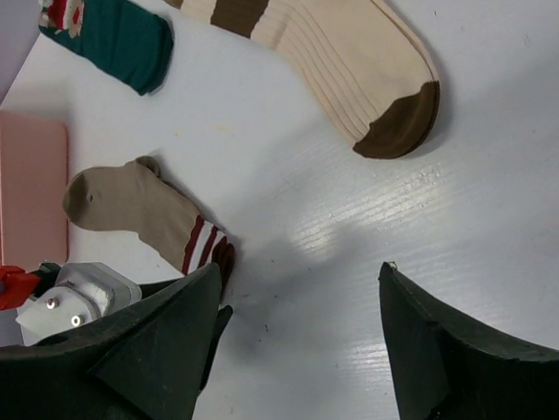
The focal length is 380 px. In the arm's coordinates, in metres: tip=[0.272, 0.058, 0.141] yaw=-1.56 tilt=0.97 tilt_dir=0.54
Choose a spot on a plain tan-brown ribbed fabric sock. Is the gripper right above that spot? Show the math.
Plain tan-brown ribbed fabric sock: pixel (362, 61)
Going straight down, the gripper lands at: (421, 242)
Error right in the image ~ -0.042 m
Error up in the image ~ 0.125 m
Image right, in the arm's axes = (cos(yaw), sin(yaw)) = (cos(-1.56), sin(-1.56)) = (0.011, -1.000)
Image up, in the arm's axes = (-sin(yaw), cos(yaw)) = (1.000, 0.011)
Move = error right * image right + error up * image up = -0.042 * (0.011, -1.000) + 0.125 * (1.000, 0.011) = (0.125, 0.043) m
New position = tip + move = (0.272, 0.058) + (0.125, 0.043) = (0.397, 0.101) m
Distance to move = sqrt(0.125**2 + 0.043**2) = 0.132 m
Lined up (within 0.02 m)? 0.132 >= 0.02, so no
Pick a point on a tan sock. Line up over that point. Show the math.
Tan sock: pixel (128, 198)
Going straight down, the gripper lands at: (421, 242)
Error right in the image ~ -0.360 m
Error up in the image ~ 0.030 m
Image right, in the arm's axes = (cos(yaw), sin(yaw)) = (cos(-1.56), sin(-1.56)) = (0.011, -1.000)
Image up, in the arm's axes = (-sin(yaw), cos(yaw)) = (1.000, 0.011)
Move = error right * image right + error up * image up = -0.360 * (0.011, -1.000) + 0.030 * (1.000, 0.011) = (0.026, 0.360) m
New position = tip + move = (0.272, 0.058) + (0.026, 0.360) = (0.298, 0.418) m
Distance to move = sqrt(0.026**2 + 0.360**2) = 0.361 m
Lined up before moving (within 0.02 m)? 0.361 >= 0.02, so no
